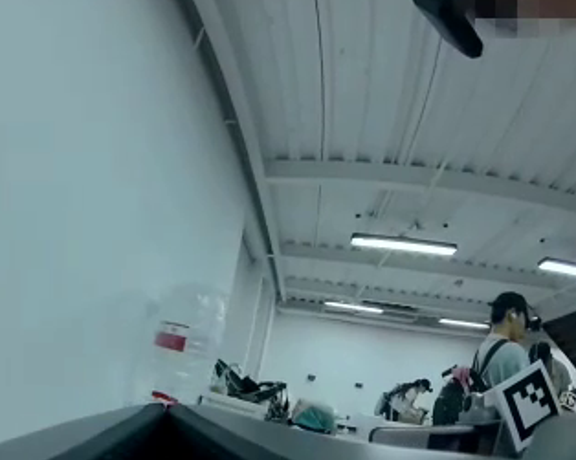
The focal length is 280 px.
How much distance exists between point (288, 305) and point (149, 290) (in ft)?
16.13

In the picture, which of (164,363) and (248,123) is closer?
(164,363)

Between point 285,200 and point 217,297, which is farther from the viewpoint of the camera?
point 285,200

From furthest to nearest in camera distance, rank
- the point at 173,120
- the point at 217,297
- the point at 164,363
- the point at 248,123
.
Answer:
the point at 248,123 > the point at 173,120 > the point at 217,297 > the point at 164,363

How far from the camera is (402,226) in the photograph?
12.270ft

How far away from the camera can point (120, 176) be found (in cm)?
88.1

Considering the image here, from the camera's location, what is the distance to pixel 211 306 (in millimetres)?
1016

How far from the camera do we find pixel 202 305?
3.263 feet

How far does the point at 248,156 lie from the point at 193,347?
7.124 feet

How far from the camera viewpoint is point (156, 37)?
114.0 centimetres

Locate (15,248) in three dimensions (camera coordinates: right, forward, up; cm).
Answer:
(-62.9, 44.1, -2.2)

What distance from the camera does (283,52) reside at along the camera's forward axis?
6.126ft

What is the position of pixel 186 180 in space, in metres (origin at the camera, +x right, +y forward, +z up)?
(-0.538, 1.464, 0.287)

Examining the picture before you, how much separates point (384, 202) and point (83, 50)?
3.17m

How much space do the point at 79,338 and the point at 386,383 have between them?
244.34 inches

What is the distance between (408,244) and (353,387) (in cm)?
355.2

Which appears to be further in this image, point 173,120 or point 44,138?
point 173,120

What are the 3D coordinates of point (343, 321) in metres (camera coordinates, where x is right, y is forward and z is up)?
(1.253, 6.013, -1.888)

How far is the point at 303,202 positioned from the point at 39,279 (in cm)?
315.9

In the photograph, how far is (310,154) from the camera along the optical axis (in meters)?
2.81

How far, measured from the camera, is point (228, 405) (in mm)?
1836

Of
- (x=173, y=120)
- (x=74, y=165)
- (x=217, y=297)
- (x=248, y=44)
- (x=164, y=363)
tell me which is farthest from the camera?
(x=248, y=44)

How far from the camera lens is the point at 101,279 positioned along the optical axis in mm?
770
